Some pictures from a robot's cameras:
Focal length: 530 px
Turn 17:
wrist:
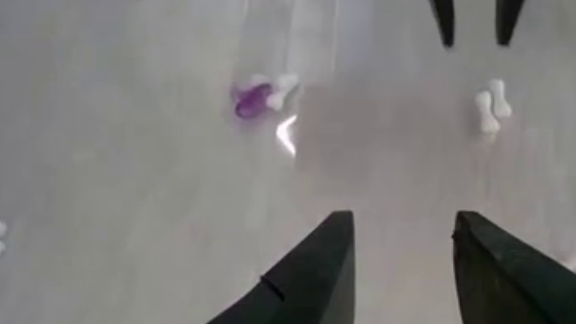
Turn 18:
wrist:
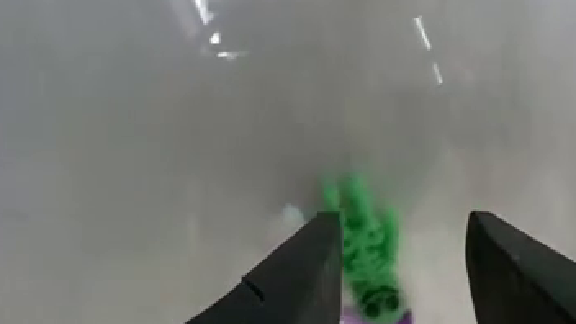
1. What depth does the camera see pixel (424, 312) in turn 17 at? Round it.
21 cm.
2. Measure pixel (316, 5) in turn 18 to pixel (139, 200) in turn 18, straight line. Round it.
6 cm.
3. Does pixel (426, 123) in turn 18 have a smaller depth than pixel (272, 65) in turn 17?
Yes.
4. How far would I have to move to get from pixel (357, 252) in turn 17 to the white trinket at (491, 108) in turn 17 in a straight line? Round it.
11 cm.
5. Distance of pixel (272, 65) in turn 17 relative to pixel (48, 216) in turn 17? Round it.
13 cm.
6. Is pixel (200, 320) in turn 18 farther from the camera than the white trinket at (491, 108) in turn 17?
No.
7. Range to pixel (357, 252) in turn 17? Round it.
23 cm.
